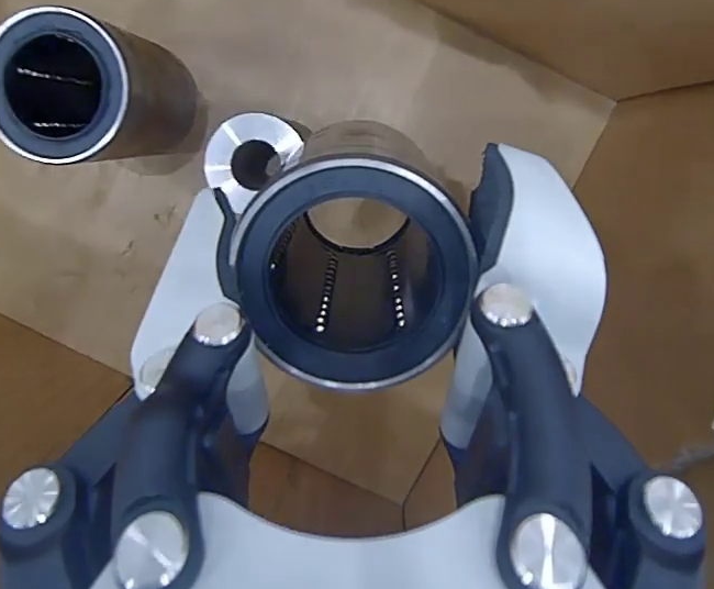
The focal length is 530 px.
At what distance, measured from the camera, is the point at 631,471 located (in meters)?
0.080

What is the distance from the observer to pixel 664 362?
0.134 m

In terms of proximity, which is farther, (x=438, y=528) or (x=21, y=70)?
(x=21, y=70)

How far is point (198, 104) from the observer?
0.229 metres

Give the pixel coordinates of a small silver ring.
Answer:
(254, 159)

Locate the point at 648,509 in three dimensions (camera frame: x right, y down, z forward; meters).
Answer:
(0.038, 0.029, 0.072)

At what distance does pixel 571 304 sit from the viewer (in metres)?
0.092

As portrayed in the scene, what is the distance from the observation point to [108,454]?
87 millimetres

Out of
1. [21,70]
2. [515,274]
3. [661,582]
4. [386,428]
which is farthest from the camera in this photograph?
[386,428]

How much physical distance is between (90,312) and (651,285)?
9.44 inches

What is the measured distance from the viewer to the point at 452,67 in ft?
0.713

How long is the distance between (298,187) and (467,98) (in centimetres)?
15.2

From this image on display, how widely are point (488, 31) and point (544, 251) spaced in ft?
0.507

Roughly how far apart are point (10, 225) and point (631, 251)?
0.881ft

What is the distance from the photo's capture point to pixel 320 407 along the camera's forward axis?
0.875 ft

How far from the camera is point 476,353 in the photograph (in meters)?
0.089

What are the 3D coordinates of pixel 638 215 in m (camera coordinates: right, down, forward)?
(0.094, -0.025, 0.170)

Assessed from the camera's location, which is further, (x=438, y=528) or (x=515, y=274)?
(x=515, y=274)
